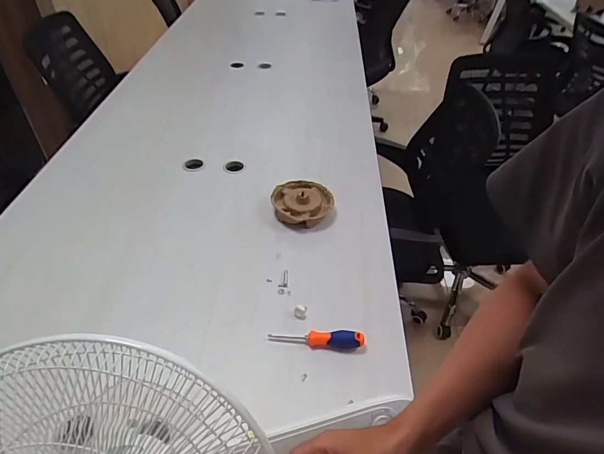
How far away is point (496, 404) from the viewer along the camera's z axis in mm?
421

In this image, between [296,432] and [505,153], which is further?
[505,153]

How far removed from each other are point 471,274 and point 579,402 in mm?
1549

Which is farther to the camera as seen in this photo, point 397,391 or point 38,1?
point 38,1

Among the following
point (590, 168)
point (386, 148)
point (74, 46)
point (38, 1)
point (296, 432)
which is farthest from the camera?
point (38, 1)

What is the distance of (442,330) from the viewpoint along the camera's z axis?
1616 millimetres

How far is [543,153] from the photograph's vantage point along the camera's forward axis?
371mm

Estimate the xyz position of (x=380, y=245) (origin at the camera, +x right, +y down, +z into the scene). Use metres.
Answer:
(0.207, 0.052, 1.070)

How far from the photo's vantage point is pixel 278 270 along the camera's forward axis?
913 mm

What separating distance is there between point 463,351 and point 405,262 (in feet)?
2.85

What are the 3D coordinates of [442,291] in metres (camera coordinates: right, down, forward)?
(0.616, 0.286, 1.787)

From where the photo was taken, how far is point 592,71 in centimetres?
187.5

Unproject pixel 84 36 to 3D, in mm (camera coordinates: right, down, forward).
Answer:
(-820, -715, 1567)

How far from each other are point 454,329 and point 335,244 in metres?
0.88

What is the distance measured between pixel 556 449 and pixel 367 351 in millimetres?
482

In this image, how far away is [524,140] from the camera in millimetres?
1493

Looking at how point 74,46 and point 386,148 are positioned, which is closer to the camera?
point 386,148

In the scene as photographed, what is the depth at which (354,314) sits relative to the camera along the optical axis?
0.87 m

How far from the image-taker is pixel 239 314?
81.4 centimetres

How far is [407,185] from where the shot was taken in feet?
4.95

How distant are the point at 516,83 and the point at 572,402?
140.5 centimetres

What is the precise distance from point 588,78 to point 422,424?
6.794ft

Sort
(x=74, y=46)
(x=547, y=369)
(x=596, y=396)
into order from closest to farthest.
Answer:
(x=596, y=396), (x=547, y=369), (x=74, y=46)
